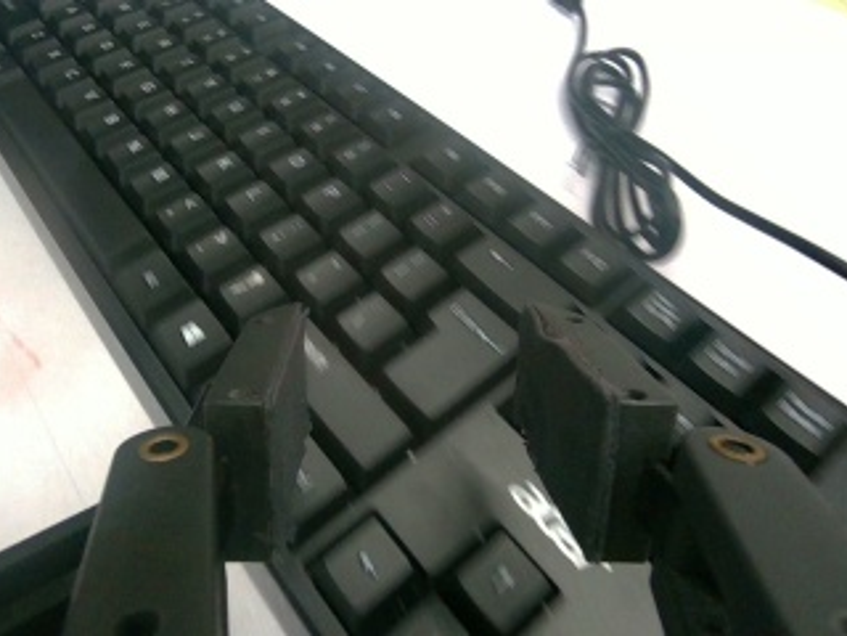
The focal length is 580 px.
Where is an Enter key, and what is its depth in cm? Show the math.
Location: (443, 372)
Opposite edges: (424, 338), (480, 394)
Span in pixels = √((480 - 424)² + (394 - 338)²) = 79 px
Real span ≈ 2.0 cm
Depth = focal length × real span / span in pixels = 580 × 2.0 / 79 = 14.7 cm
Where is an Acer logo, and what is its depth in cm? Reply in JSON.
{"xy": [528, 496], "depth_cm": 12.6}
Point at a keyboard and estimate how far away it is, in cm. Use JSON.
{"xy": [247, 184], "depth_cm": 18.3}
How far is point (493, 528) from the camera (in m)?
0.122
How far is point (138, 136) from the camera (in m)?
0.197
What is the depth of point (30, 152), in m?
0.197
